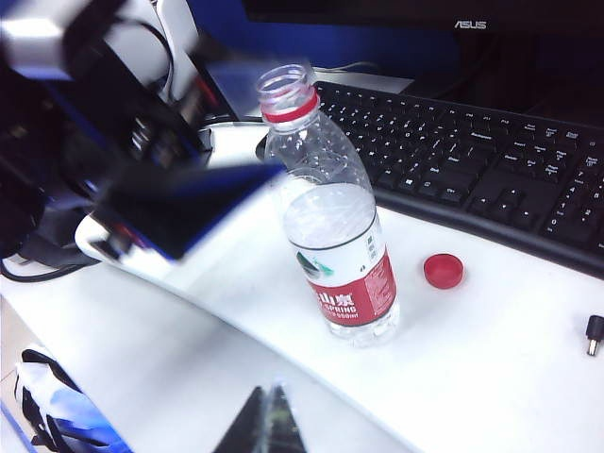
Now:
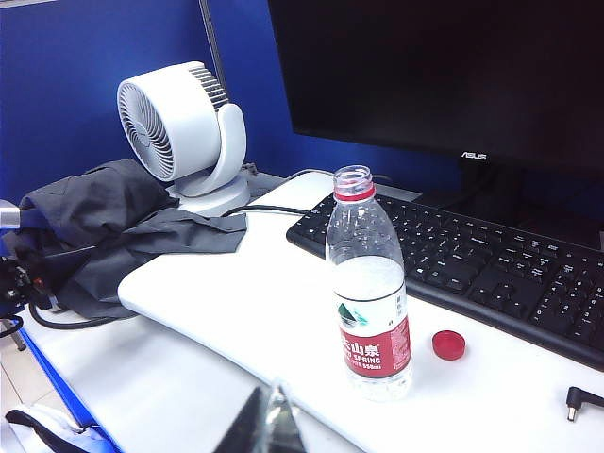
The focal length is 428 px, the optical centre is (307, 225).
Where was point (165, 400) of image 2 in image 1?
[137, 355]
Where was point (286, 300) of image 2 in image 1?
[258, 231]
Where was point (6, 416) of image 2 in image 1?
[20, 357]
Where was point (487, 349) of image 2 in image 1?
[490, 271]
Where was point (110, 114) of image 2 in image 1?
hidden
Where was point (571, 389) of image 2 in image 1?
[592, 318]
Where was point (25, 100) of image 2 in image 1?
out of view
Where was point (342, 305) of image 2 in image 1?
[299, 253]
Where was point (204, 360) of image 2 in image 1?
[176, 307]
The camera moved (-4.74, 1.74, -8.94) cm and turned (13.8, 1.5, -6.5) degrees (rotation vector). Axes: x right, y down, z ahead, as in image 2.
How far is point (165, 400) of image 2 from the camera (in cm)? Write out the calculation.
In image 1: (137, 355)
Lens distortion: small
With the camera's turn undone = (137, 355) rotated by (-13.8, -1.5, 6.5) degrees = (83, 457)
Disparity in x = 83 − 165 = -82 px
Pixels from centre = 83 − 307 = -224 px
Depth = (focal length × move right − pixels from centre × move ahead) / disparity = (428 × (-4.74) − (-224) × (-8.94)) / (-82) = (-2028.72 − 2002.56) / (-82) = -4031.28 / (-82) = 49.2 cm
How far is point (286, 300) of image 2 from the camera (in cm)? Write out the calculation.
In image 1: (258, 231)
Lens distortion: small
With the camera's turn undone = (258, 231) rotated by (-13.8, -1.5, 6.5) degrees = (238, 330)
Disparity in x = 238 − 286 = -48 px
Pixels from centre = 238 − 307 = -69 px
Depth = (focal length × move right − pixels from centre × move ahead) / disparity = (428 × (-4.74) − (-69) × (-8.94)) / (-48) = (-2028.72 − 616.86) / (-48) = -2645.58 / (-48) = 55.1 cm
